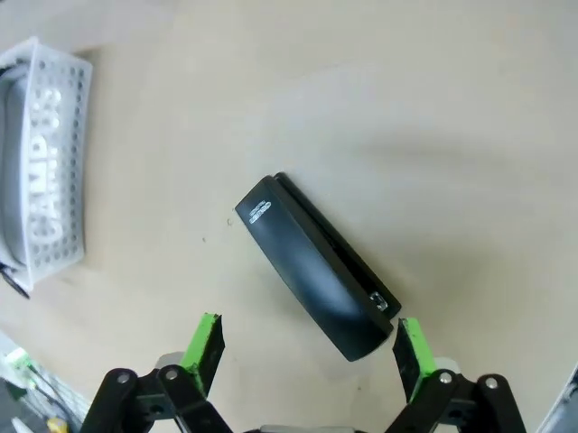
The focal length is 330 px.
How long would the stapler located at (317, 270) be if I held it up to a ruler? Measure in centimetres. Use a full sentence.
The estimate for the length of the stapler located at (317, 270) is 11 cm.
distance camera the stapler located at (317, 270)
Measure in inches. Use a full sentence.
Measured from the camera, the stapler located at (317, 270) is 6 in away.
